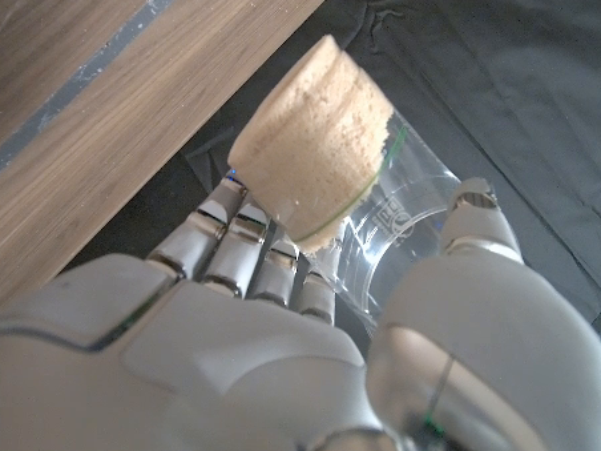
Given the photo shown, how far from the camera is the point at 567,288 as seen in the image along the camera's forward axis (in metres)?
0.621

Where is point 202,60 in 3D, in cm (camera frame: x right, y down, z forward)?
(-11.5, -17.9, 35.2)

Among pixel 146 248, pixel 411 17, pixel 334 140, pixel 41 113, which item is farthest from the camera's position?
pixel 411 17

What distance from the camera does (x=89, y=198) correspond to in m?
0.375

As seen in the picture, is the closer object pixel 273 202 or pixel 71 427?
pixel 71 427

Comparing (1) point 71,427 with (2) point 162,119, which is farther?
(2) point 162,119

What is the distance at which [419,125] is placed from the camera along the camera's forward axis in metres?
0.562

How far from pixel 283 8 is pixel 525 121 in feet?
1.714

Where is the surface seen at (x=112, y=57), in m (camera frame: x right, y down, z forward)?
(-0.151, -0.124, 0.241)

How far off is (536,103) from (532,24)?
142mm

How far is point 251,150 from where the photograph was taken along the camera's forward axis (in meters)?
0.103

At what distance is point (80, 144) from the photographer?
286 millimetres

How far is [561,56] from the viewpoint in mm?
603

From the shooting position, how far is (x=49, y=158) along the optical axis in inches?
10.47

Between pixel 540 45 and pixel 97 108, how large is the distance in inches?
30.69

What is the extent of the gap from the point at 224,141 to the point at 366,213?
0.459m

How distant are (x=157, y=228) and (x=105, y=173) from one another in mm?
161

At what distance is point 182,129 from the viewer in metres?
0.446

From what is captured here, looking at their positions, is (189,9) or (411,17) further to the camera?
(411,17)

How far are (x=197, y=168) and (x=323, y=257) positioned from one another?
45.3 centimetres

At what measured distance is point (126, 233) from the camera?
1.639 feet

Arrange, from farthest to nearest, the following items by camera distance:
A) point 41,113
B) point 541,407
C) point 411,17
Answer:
point 411,17 > point 41,113 > point 541,407

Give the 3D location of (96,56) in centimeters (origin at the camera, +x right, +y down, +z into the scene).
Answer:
(-15.4, -11.8, 22.8)
